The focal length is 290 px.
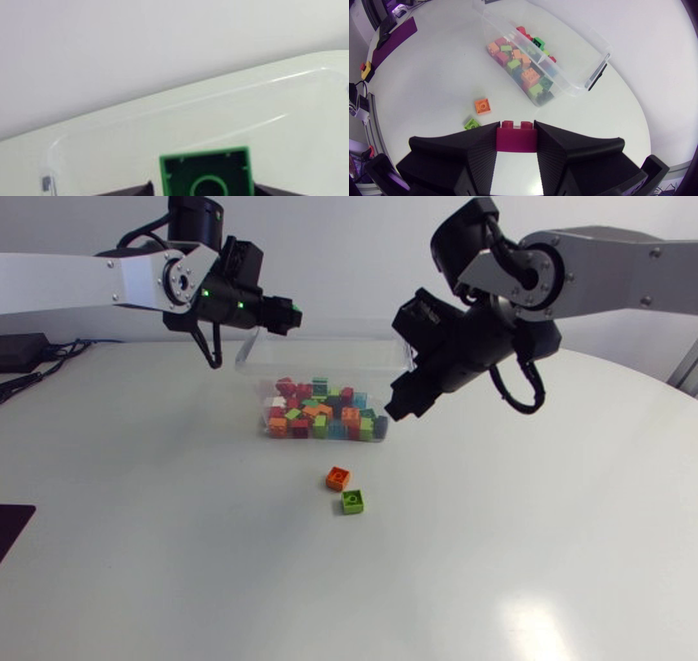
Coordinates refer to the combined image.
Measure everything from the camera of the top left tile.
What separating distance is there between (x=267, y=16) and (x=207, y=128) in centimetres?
40.3

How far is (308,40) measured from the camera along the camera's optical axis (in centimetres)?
64.7

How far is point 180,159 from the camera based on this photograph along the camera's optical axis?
0.10 m

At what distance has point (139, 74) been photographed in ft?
1.67

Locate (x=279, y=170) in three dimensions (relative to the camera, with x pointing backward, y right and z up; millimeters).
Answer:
(-310, 119, -83)

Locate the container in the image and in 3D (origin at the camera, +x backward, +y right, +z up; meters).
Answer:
(123, 136), at (-0.210, -0.037, -0.028)

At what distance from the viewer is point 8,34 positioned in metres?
0.36

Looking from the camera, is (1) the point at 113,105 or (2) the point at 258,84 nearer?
(2) the point at 258,84

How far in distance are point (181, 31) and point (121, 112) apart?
17.2 centimetres

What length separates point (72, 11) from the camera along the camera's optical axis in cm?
39.3

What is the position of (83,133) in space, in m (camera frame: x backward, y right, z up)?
(-0.197, -0.064, -0.025)

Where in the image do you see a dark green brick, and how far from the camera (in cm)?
(207, 193), 9.5 cm

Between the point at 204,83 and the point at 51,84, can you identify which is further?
the point at 204,83

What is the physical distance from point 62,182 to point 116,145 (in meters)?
0.05

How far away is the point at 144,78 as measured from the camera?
0.52 m

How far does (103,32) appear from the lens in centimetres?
43.4

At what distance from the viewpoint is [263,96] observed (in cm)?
24.4

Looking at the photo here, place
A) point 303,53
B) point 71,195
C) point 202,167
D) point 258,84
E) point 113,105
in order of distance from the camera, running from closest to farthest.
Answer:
point 202,167
point 71,195
point 258,84
point 113,105
point 303,53

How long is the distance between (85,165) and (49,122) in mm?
310
